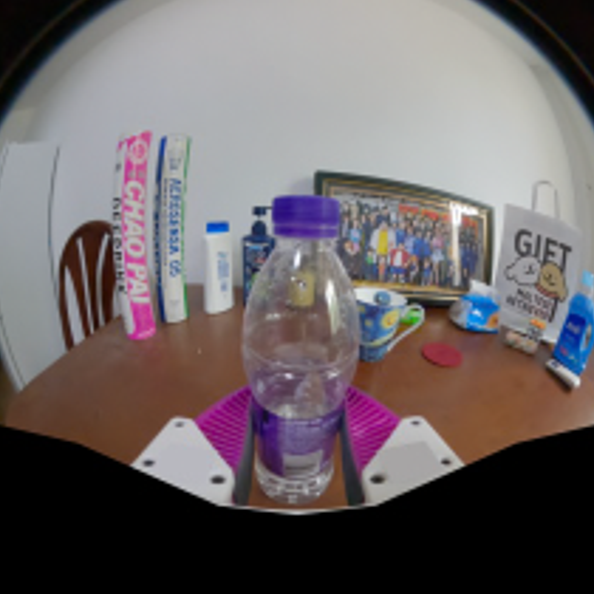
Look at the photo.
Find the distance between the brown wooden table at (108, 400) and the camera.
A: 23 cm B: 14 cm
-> A
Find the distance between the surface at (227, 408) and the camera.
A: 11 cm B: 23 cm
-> A
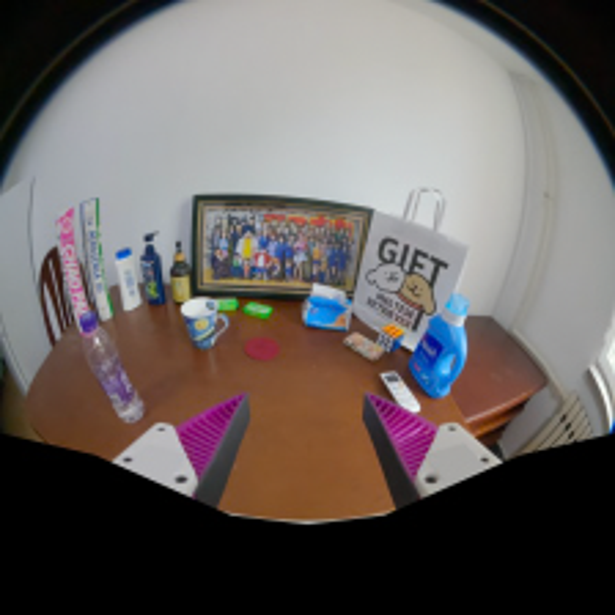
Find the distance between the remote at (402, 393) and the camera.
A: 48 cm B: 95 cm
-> A
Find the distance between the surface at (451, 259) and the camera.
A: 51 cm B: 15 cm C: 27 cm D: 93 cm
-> A
